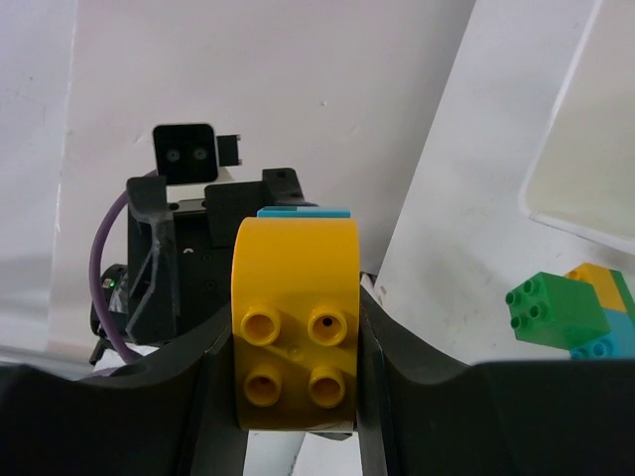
**Question:** Say how far the point at [50, 82] is from the point at [55, 258]. Answer in cm. No need to be exact. Reply in plain English.
**Answer:** I'd say 29 cm.

**Question:** The point at [276, 290] or the point at [17, 144], which one's closer? Reply in plain English.
**Answer:** Should be the point at [276, 290].

**Question:** In this picture, how far from the camera is the point at [50, 82] (cm)? No need to be exact. Reply in plain English.
**Answer:** 63 cm.

**Question:** Is the point at [8, 129] less than 30 cm from the camera? Write 1 for yes and 0 for no.
**Answer:** 0

**Question:** Find out if the point at [70, 137] is farther than 40 cm from the camera
Write 1 for yes and 0 for no.
**Answer:** 1

**Question:** Estimate the distance from the camera to the point at [23, 138]. Answer in cm. No need to be exact. Reply in plain English.
**Answer:** Around 65 cm.

